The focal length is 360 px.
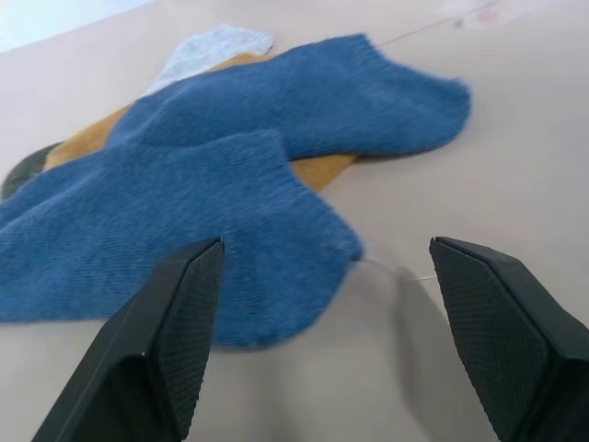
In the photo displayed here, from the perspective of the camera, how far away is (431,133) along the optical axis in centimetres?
15.5

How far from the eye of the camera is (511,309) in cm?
6.6

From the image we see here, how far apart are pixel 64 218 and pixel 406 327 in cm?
12.8

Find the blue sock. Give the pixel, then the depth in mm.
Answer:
(174, 238), 128 mm

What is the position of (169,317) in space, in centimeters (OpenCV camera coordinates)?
(-2.2, 1.7, 6.4)

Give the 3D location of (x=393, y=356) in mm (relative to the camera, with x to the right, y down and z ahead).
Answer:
(27, 37, 99)

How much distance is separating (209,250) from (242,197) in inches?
1.76

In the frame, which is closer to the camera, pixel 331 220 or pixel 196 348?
pixel 196 348

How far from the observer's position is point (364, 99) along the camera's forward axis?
0.167 meters

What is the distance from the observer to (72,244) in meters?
0.133

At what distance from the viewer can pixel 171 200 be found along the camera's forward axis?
0.449 feet

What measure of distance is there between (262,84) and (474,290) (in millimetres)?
130

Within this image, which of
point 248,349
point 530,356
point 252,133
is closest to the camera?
point 530,356

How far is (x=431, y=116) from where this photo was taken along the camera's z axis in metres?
0.159

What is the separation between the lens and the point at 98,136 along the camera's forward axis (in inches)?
7.29

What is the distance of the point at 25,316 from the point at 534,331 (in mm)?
148

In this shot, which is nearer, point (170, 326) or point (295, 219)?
point (170, 326)

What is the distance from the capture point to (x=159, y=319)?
0.205ft
